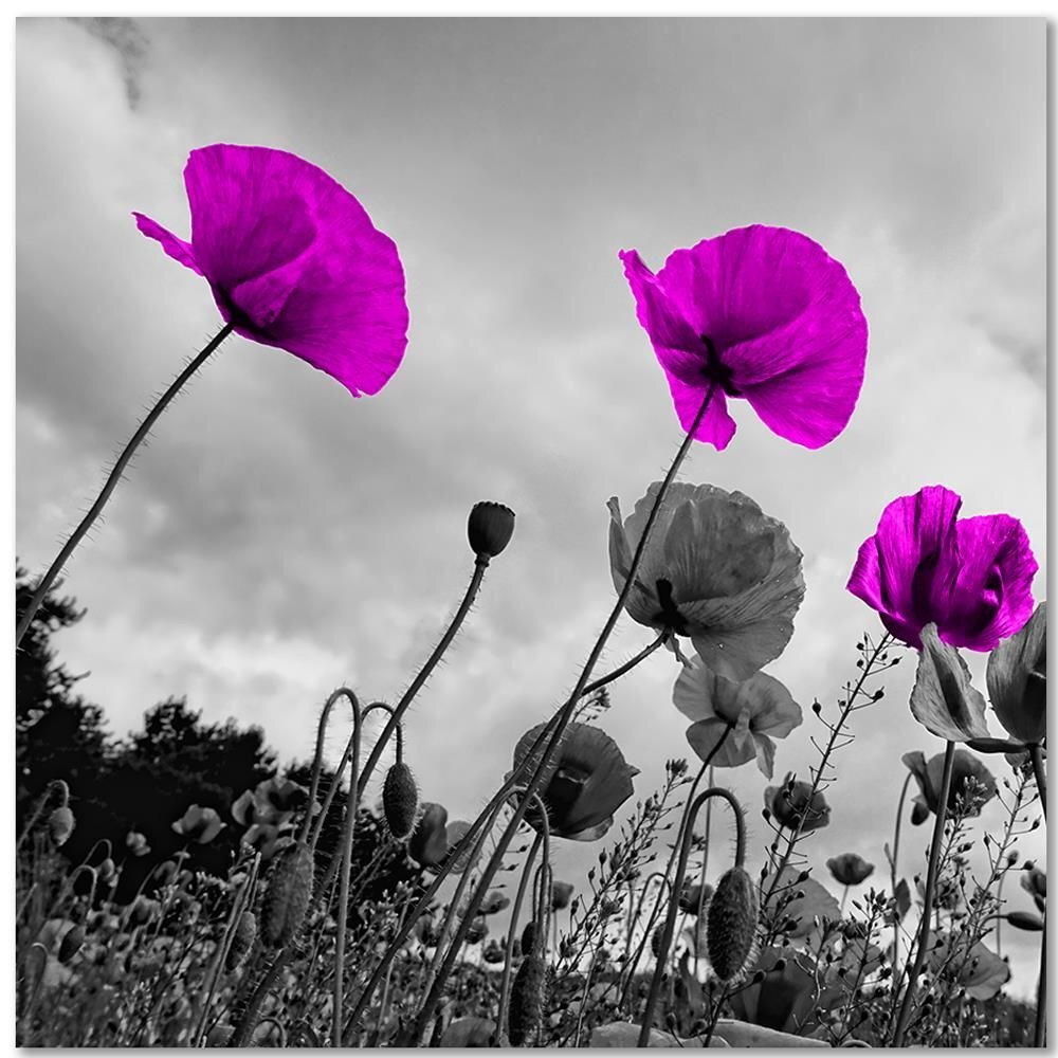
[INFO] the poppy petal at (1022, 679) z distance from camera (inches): 14.9
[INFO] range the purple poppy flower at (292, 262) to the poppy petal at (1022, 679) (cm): 19.6
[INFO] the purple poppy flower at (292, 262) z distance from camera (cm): 35.1
